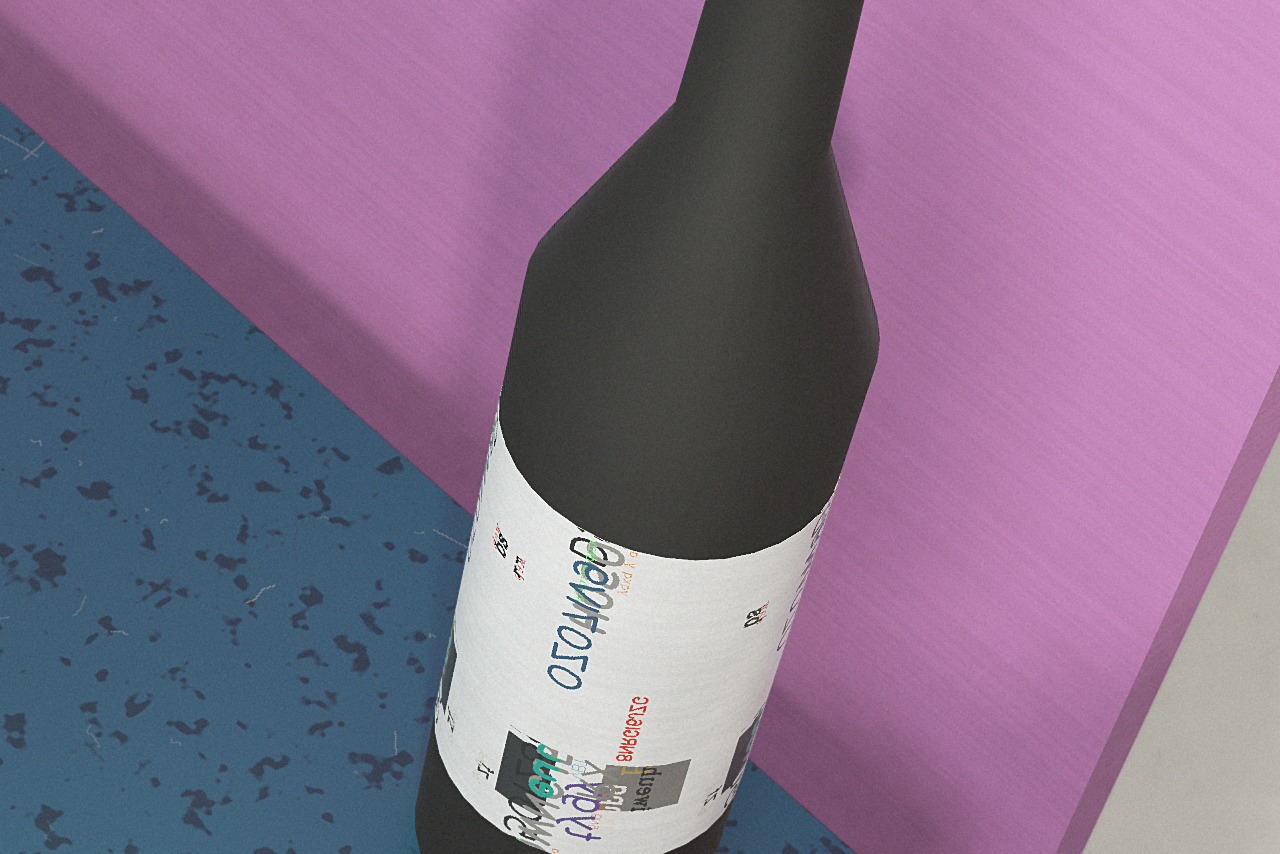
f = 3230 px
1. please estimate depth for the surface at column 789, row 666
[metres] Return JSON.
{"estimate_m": 0.92}
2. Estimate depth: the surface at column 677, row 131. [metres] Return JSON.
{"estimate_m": 0.63}
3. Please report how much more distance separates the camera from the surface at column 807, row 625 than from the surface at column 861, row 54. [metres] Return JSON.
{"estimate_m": 0.12}
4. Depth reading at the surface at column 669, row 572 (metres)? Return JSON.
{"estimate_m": 0.68}
